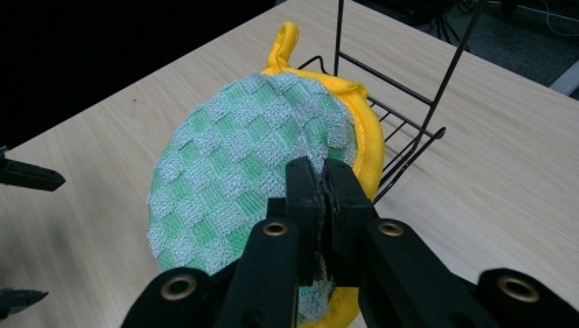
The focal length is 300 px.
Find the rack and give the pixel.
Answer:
[411,130]

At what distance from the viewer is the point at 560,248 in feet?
0.76

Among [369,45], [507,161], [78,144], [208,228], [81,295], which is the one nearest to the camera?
[208,228]

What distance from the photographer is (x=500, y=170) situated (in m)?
0.27

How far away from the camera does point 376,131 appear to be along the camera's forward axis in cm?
13.7

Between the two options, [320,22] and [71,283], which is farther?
[320,22]

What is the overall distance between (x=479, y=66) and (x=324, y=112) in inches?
12.93

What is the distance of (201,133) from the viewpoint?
141 mm

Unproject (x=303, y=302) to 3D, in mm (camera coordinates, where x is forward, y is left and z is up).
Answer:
(91, -5, -43)

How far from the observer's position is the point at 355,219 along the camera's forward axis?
0.08 m

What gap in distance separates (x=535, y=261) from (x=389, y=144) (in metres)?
0.15

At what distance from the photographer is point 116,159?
1.075ft

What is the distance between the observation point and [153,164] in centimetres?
31.6

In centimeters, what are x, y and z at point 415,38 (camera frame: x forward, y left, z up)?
(39.1, -16.8, 16.5)

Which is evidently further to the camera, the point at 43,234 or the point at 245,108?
the point at 43,234

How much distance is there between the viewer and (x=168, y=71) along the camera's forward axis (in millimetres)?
406

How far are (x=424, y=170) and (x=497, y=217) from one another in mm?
70

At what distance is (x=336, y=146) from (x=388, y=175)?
17.3 centimetres
